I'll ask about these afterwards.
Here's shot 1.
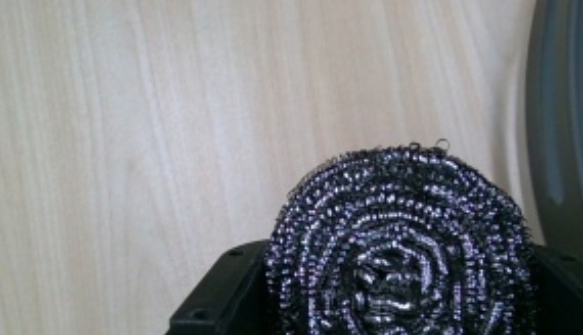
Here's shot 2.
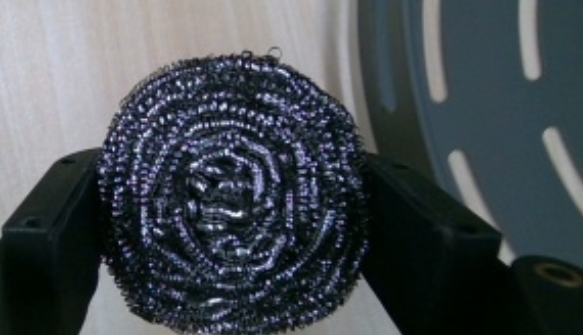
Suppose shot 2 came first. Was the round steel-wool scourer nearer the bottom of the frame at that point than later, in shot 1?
no
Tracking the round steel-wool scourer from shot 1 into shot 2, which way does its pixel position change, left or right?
left
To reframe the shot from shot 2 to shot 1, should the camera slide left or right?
left
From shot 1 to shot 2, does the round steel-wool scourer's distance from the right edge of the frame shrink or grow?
grow
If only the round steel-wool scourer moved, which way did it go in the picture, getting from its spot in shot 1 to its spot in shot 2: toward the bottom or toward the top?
toward the top
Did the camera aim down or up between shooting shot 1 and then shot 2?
down
